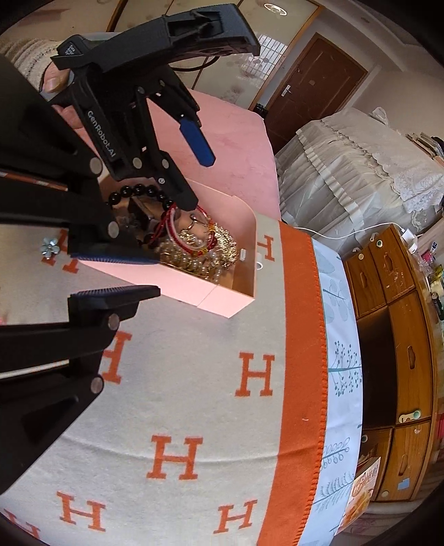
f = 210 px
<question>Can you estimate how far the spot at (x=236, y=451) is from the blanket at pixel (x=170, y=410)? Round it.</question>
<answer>8cm</answer>
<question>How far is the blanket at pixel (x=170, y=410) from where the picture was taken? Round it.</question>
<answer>15cm</answer>
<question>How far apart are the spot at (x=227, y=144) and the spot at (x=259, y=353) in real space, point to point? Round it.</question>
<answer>82cm</answer>
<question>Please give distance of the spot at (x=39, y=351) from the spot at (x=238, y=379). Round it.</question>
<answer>18cm</answer>
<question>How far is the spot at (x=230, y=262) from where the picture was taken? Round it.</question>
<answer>23cm</answer>
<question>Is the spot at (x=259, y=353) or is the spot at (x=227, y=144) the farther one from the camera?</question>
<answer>The spot at (x=227, y=144)</answer>
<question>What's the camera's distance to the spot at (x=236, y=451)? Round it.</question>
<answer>14cm</answer>
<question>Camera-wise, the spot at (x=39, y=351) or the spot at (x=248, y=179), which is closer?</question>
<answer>The spot at (x=39, y=351)</answer>
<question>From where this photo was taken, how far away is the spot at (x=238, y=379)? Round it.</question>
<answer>18cm</answer>
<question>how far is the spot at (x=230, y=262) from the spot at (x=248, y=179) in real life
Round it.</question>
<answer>52cm</answer>
